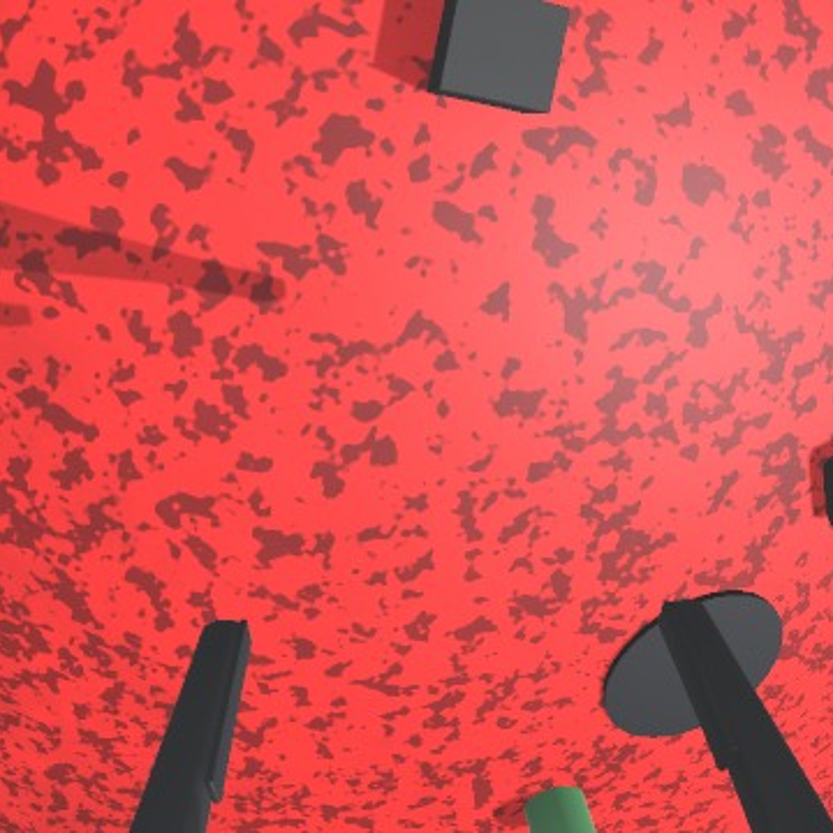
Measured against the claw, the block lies right.
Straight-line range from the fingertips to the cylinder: 293 mm.
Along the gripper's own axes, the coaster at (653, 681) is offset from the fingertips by 118 mm to the right, 173 mm down and 129 mm forward.
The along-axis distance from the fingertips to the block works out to 107 mm.
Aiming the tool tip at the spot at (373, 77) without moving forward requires 16 mm to the left and 92 mm up.
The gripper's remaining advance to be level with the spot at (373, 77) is 134 mm.
